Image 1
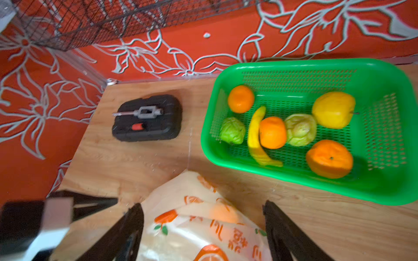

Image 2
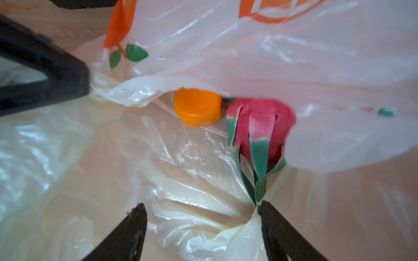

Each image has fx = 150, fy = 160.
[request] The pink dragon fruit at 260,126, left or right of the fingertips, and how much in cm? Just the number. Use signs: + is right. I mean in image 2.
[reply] 5.8
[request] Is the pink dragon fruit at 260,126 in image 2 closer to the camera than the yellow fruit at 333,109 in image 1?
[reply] yes
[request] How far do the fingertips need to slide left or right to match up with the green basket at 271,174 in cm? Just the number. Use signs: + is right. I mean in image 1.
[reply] 13.0
